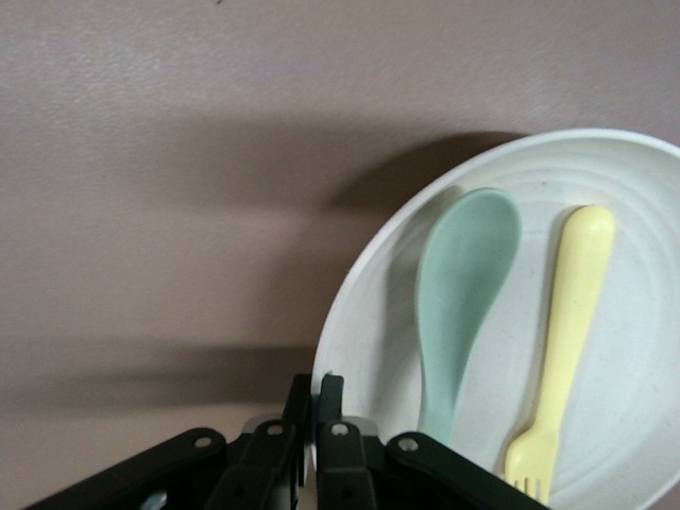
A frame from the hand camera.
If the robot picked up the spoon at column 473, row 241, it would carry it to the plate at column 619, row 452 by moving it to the right in the frame.
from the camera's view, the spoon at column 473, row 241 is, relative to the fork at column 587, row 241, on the left.
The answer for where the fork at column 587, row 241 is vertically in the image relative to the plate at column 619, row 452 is up.
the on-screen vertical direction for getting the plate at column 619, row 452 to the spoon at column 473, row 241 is up
